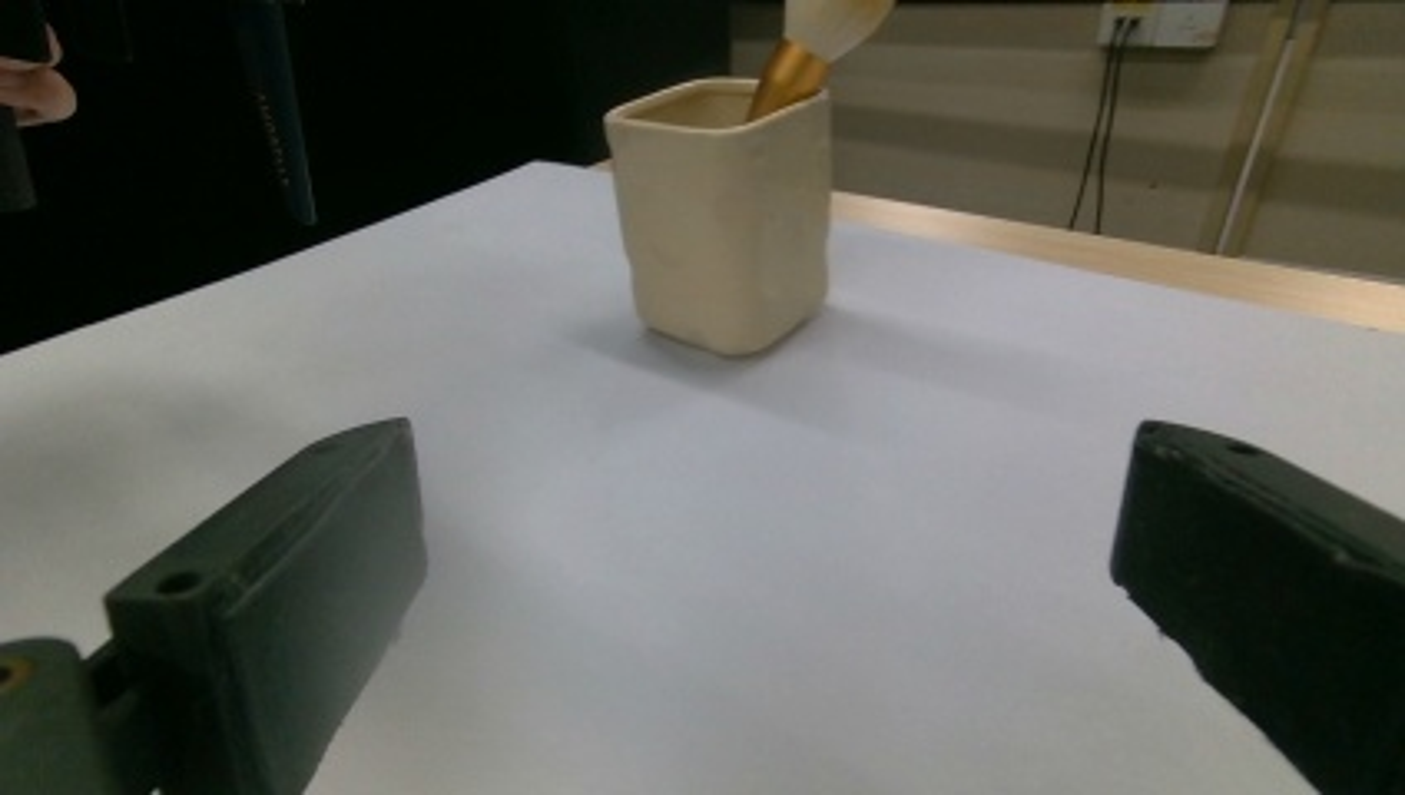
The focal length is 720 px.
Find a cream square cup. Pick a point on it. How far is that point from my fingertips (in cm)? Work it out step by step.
Where the fingertips would meet: at (758, 438), depth ≈ 11.2 cm
Cream square cup: at (724, 180), depth ≈ 28.7 cm
Ahead = object depth - fingertip depth = 28.7 - 11.2 = 17.5 cm
Right of the fingertips ≈ 0.0 cm
Down from the fingertips ≈ -9.3 cm
Distance = sqrt(ahead^2 + right^2 + down^2) = sqrt(17.5^2 + 0.0^2 + (-9.3)^2) = 19.8 cm
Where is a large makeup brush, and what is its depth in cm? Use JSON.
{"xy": [813, 48], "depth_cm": 29.6}
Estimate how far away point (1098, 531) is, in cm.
23.6
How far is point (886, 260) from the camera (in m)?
0.419
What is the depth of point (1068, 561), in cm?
22.8
